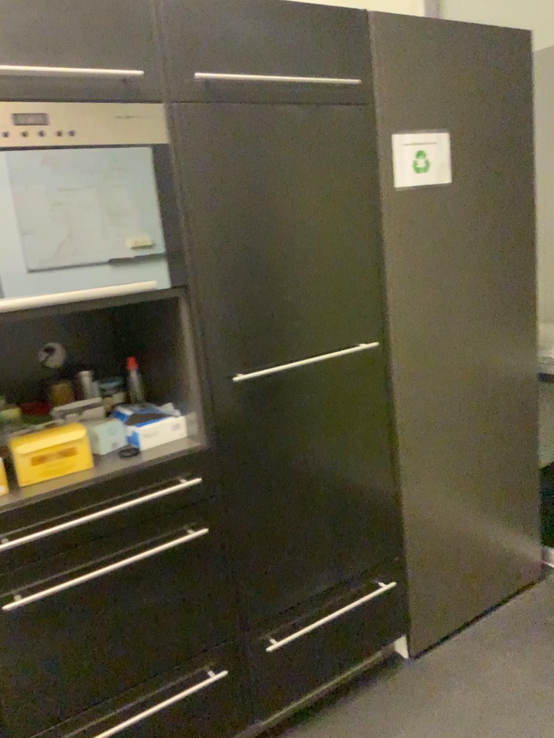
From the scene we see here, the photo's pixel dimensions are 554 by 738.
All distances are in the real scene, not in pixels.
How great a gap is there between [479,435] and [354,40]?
4.08 feet

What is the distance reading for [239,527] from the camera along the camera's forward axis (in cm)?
154

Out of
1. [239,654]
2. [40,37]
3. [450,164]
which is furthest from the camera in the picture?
[450,164]

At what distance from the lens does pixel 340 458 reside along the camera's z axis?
1.70 m

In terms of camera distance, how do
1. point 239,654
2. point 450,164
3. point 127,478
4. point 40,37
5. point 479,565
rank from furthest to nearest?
point 479,565
point 450,164
point 239,654
point 127,478
point 40,37

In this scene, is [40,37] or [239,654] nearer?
[40,37]

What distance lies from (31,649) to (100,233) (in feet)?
2.86

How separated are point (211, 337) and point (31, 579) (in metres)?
0.64

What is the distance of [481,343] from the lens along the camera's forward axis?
197 centimetres

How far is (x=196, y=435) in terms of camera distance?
147 centimetres

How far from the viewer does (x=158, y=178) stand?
4.28 ft

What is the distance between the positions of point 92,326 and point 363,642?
4.06ft

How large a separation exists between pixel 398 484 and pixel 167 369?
77 cm

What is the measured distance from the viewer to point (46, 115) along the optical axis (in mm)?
1181

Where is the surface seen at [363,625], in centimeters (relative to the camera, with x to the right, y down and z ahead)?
(26, 78, 183)

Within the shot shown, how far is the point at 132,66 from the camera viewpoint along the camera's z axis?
1.25 meters

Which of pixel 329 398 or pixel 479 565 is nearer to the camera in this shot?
pixel 329 398

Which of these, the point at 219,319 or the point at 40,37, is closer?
the point at 40,37

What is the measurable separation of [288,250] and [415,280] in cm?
45

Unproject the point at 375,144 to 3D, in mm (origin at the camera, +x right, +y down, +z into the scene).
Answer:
(261, -570, 1625)

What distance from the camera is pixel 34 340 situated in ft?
5.74

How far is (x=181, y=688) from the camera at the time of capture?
1501 millimetres

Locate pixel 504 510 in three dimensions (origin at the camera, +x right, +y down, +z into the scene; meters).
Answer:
(0.79, 0.52, 2.14)
